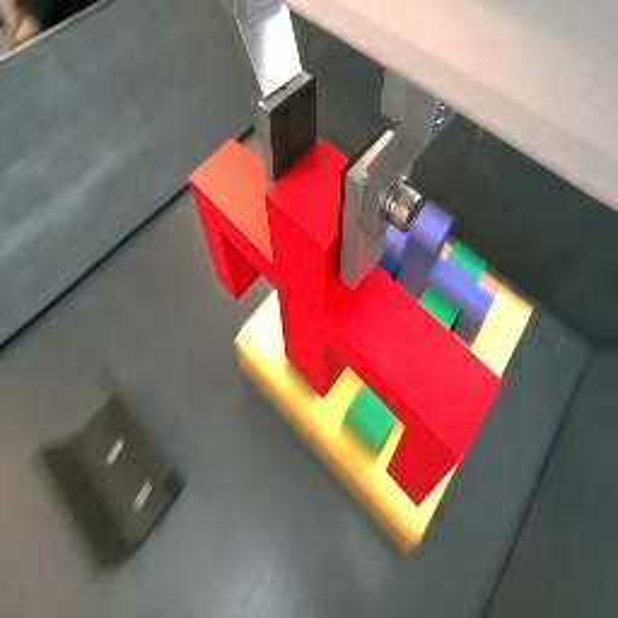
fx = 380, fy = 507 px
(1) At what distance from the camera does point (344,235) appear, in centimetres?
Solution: 13.5 centimetres
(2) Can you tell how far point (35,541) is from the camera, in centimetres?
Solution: 37.0 centimetres
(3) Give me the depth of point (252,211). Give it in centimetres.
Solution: 19.4 centimetres
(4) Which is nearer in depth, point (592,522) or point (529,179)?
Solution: Point (592,522)
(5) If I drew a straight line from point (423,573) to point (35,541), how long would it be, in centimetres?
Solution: 38.1 centimetres
